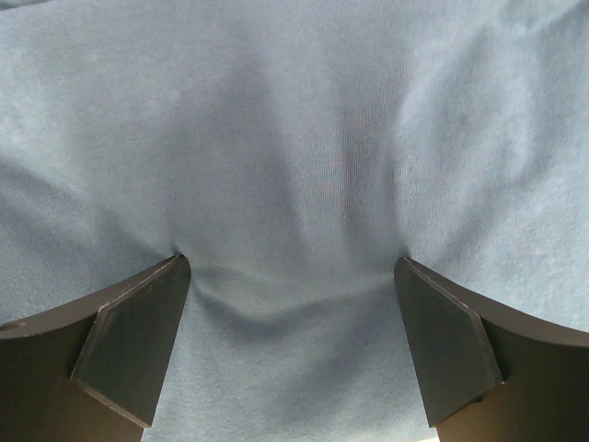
- camera to point (x=264, y=326) distance pls
[A] 0.800 metres [B] 0.168 metres [C] 0.367 metres [D] 0.077 metres
- B
- Find the depth of point (x=382, y=141).
[A] 0.150 metres [B] 0.314 metres
- A
- What is the depth value of point (x=93, y=354)?
[A] 0.137 metres [B] 0.080 metres
- B
- What is the distance between point (x=382, y=141) and point (x=51, y=337), measured point to point?
[A] 0.129 metres [B] 0.084 metres
- A
- i need the depth for point (x=281, y=232)
[A] 0.317 metres [B] 0.151 metres
- B
